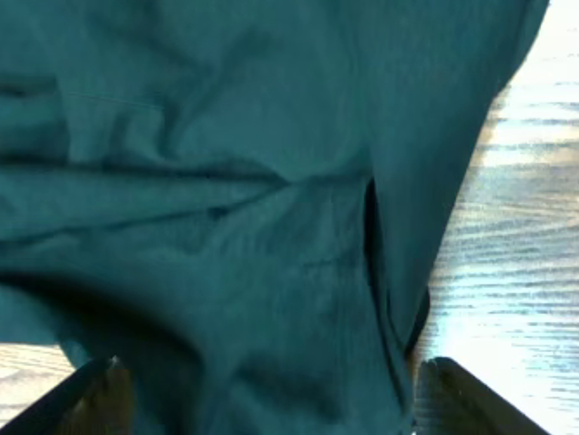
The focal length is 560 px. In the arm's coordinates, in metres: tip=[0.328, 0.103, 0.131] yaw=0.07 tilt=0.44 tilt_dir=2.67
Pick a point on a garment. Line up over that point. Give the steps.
Garment: at (99, 141)
Going straight down, the gripper lands at: (400, 211)
Gap right in the picture ≈ -0.143 m
Gap up in the picture ≈ 0.018 m
Picture right, in the arm's axes = (cos(yaw), sin(yaw)) = (cos(0.07), sin(0.07)) = (0.998, 0.070)
Picture up, in the arm's axes = (-sin(yaw), cos(yaw)) = (-0.070, 0.998)
Move = gap right × picture right + gap up × picture up = -0.143 × (0.998, 0.070) + 0.018 × (-0.070, 0.998) = (-0.144, 0.008) m
Target = tip + move = (0.328, 0.103) + (-0.144, 0.008) = (0.184, 0.111) m
Distance to move = √((-0.144)² + 0.008²) = 0.144 m
Lined up already (within 0.02 m)? 0.144 ≥ 0.02, so no
